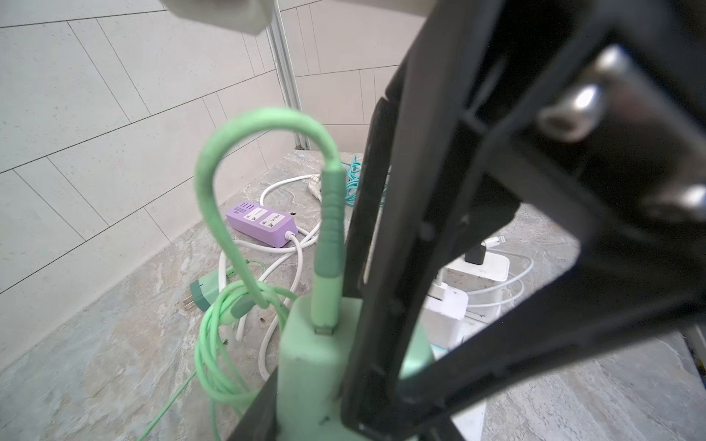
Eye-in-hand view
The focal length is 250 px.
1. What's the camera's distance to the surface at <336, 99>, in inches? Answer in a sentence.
Relative to the camera, the surface at <336, 99> sits at a depth of 26.5 inches.
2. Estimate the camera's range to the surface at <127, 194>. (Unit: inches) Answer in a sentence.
The distance from the camera to the surface at <127, 194> is 17.5 inches.
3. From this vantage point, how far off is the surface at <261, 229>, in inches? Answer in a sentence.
The camera's distance to the surface at <261, 229> comes out to 16.0 inches.
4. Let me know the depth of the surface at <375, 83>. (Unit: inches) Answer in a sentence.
Seen from the camera, the surface at <375, 83> lies at a depth of 23.7 inches.
